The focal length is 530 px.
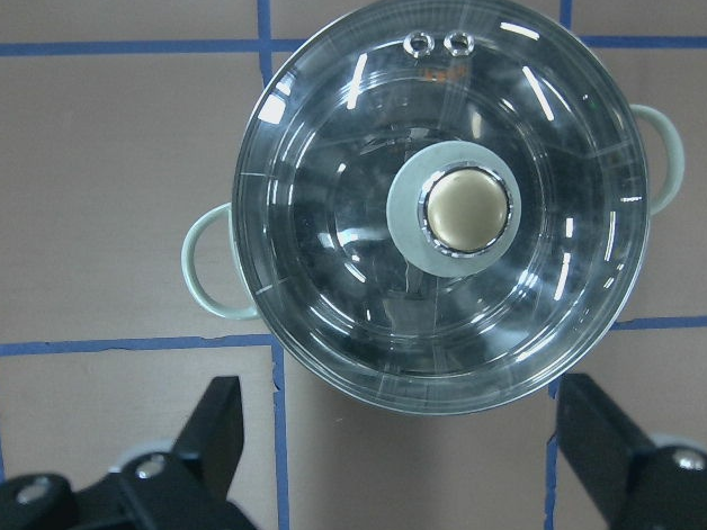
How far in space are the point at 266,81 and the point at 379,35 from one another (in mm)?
148

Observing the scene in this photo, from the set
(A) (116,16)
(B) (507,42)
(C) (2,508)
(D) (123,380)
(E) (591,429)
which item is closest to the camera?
(C) (2,508)

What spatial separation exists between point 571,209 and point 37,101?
41.0 cm

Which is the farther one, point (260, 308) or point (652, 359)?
point (652, 359)

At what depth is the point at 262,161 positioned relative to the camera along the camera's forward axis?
300mm

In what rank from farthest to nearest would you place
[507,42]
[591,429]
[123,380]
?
[123,380] → [507,42] → [591,429]

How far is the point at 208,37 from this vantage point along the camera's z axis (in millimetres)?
417

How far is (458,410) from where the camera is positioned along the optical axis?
0.31 metres

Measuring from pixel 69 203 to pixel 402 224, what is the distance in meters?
0.30

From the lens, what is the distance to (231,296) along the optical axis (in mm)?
445

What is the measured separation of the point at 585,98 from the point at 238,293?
0.975 feet

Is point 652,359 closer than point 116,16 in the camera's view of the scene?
No

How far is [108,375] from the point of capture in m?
0.45

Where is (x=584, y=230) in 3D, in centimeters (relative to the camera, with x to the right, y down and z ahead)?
(14.6, -2.2, 33.1)

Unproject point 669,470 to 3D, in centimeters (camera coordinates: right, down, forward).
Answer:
(5.9, 3.8, 9.7)

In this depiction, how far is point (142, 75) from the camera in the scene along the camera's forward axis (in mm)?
418

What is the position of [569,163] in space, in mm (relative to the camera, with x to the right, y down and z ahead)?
(139, -65, 337)

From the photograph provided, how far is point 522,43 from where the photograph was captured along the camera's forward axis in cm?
30.2

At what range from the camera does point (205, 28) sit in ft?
1.36

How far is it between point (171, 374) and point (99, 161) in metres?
0.18

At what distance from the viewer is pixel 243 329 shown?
1.470 feet

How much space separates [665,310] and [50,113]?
542mm

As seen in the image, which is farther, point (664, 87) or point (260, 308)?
point (664, 87)
